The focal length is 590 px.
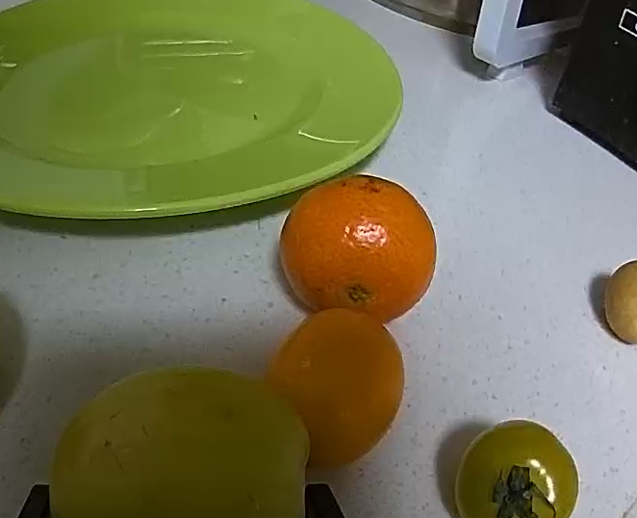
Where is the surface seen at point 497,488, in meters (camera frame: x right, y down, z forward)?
(0.041, 0.047, 0.117)

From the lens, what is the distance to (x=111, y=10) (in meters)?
0.297

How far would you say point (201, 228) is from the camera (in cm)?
19.1

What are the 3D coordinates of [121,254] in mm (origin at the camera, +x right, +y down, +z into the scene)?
(-61, -2, 177)

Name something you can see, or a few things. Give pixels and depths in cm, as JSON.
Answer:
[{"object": "yellow-green apple", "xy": [179, 485], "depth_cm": 8.1}, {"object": "green plate", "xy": [142, 100], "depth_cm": 23.8}, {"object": "small orange", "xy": [340, 384], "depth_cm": 12.3}]

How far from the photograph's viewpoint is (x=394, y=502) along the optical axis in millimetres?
133

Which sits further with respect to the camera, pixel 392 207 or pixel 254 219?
pixel 254 219

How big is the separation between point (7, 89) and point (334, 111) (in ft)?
0.478

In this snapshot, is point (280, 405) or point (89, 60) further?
point (89, 60)

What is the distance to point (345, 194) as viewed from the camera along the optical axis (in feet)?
0.502

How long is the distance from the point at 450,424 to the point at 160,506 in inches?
3.71

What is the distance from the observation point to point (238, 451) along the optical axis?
86 mm

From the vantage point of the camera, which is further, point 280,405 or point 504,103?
point 504,103

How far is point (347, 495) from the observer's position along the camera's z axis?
13.3 cm

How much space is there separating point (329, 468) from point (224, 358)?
41 millimetres

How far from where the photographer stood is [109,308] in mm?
161

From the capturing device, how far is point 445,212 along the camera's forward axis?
21.9cm

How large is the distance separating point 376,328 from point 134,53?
0.206m
